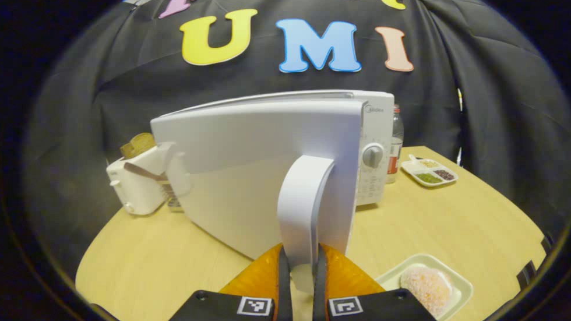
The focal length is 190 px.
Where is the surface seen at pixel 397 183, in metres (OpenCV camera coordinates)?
(0.308, 0.070, 0.446)

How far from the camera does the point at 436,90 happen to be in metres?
0.686

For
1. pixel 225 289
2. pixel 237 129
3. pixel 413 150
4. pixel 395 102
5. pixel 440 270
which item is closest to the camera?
pixel 225 289

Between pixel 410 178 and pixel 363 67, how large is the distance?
61.5cm

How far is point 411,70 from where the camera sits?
26.88 inches

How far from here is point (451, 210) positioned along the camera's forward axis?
11.71 inches

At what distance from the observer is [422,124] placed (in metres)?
0.765

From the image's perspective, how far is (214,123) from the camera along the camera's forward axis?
0.151m

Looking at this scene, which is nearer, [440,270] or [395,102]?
[440,270]

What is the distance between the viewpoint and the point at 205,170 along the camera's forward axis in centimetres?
19.3

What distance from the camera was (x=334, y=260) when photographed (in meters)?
0.106

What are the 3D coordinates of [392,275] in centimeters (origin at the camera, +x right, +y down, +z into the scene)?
(16.1, 20.2, 19.9)

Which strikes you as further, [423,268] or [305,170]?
[423,268]

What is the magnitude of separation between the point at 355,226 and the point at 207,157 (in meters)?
0.299

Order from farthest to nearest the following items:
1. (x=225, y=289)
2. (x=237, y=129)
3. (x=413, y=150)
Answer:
1. (x=413, y=150)
2. (x=237, y=129)
3. (x=225, y=289)

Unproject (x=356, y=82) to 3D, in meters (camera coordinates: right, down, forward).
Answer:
(0.319, -0.414, 0.743)

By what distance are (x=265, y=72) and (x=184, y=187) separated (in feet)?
2.143

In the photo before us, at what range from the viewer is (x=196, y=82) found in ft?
2.182

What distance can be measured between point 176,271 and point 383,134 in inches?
18.46

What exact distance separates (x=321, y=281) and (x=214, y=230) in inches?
9.46

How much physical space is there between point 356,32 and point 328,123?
909 mm

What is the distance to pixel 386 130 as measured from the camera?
292 millimetres
